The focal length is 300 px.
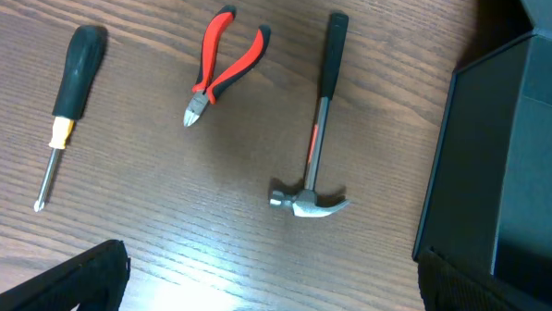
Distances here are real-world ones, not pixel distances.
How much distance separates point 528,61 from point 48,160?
14.53 inches

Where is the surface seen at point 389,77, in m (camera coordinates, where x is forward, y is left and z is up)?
(0.279, -0.106, 0.073)

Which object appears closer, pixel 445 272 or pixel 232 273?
pixel 445 272

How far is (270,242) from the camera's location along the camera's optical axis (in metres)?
0.253

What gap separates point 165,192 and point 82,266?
0.588 ft

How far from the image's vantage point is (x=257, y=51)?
0.837ft

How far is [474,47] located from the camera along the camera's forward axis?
29.1 centimetres

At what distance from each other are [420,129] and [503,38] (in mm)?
132

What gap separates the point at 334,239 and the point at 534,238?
0.191 m

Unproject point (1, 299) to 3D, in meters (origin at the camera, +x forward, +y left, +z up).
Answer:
(0.059, 0.054, -0.028)

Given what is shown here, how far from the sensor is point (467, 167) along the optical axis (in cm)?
23.6

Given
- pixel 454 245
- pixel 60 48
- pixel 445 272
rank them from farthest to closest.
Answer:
pixel 60 48 → pixel 454 245 → pixel 445 272

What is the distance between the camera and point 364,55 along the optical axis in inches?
10.95

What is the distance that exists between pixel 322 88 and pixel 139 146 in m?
0.163

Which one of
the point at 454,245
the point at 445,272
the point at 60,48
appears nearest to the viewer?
the point at 445,272

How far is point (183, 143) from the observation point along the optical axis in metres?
0.253

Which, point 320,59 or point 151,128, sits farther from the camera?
point 320,59

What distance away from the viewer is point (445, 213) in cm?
24.5

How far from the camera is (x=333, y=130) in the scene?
10.56 inches

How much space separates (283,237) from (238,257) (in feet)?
0.135

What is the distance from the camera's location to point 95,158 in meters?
0.244

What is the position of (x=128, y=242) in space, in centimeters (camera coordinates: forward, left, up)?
(24.1, 11.9, -7.1)

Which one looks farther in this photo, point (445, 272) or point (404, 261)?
point (404, 261)
